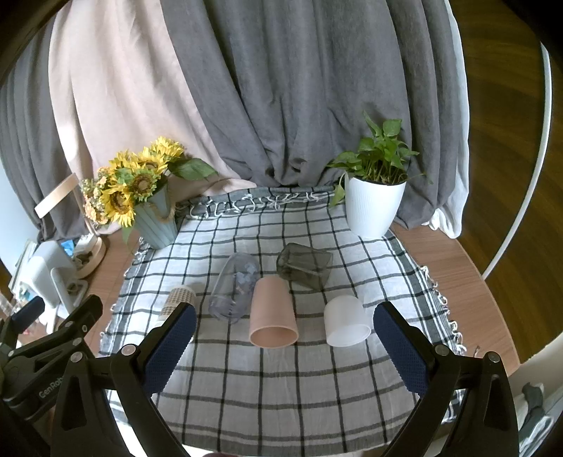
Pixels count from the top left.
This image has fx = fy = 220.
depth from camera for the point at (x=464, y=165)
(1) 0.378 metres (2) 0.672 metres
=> (1)
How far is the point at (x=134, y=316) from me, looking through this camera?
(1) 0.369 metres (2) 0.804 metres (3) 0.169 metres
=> (1)
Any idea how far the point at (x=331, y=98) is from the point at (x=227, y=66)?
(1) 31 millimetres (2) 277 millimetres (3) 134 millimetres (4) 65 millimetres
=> (2)
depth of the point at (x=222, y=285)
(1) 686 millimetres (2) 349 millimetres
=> (2)
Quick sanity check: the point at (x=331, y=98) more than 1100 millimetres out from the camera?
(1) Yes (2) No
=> (2)
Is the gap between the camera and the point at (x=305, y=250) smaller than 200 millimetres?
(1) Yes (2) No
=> (2)
